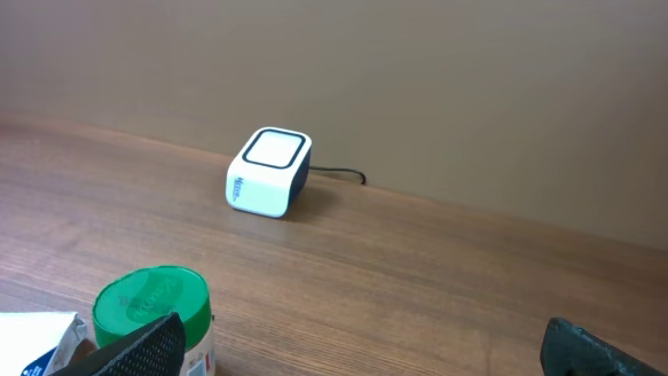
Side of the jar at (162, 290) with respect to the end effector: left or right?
left
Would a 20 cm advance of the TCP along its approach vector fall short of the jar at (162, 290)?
no
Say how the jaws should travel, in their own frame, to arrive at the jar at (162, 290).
13.0 cm left, then 8.1 cm down, then 11.8 cm forward
